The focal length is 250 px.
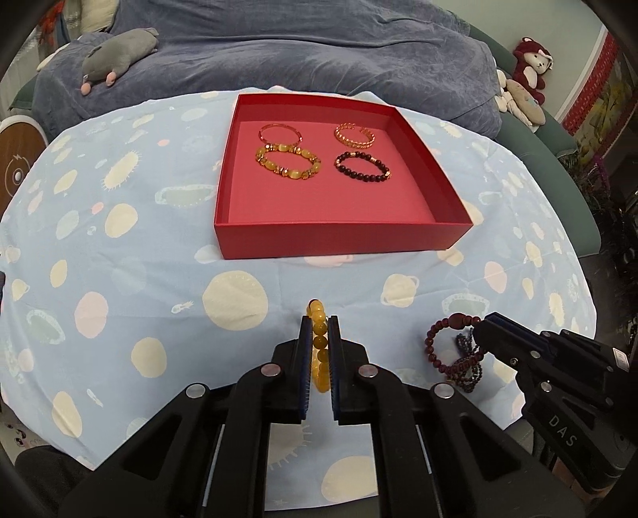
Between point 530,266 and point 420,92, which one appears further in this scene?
point 420,92

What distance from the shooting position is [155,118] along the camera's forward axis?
11.68 inches

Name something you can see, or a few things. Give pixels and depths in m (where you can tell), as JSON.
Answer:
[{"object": "blue patterned cloth", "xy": [140, 279], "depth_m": 0.177}, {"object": "grey plush toy", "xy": [116, 58]}, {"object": "yellow bead bracelet", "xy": [320, 346]}, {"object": "red tray", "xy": [339, 241], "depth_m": 0.204}]

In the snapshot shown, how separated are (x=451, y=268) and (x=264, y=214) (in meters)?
0.207

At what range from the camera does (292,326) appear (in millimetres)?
187

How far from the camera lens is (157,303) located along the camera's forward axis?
0.172 metres

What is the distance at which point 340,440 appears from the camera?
0.147m

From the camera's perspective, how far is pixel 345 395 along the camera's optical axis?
0.070m

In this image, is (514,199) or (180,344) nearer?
(180,344)

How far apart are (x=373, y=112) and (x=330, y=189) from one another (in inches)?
7.11

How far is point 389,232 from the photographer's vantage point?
7.95 inches

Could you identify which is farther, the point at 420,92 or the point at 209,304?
the point at 420,92

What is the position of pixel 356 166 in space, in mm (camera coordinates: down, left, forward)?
(-119, -48, 297)

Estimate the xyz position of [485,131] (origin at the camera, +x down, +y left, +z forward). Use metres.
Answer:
(-0.637, -0.827, 0.898)

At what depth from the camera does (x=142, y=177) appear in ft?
0.759

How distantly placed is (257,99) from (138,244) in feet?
0.810

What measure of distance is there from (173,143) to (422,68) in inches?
44.45

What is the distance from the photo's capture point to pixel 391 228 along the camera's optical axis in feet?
0.646
